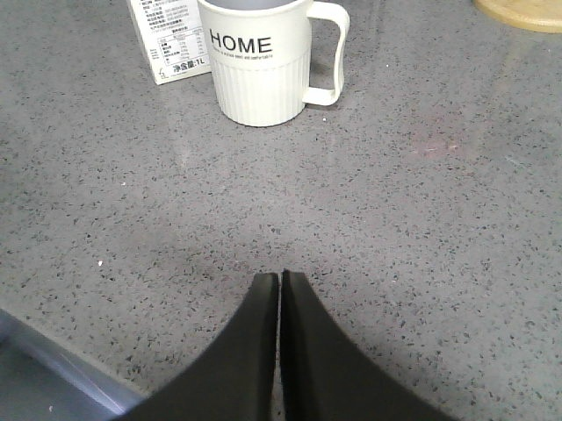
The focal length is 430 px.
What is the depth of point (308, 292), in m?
0.100
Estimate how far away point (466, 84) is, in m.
0.375
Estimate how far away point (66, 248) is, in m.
0.274
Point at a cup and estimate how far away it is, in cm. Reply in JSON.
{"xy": [258, 39], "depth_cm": 28.4}
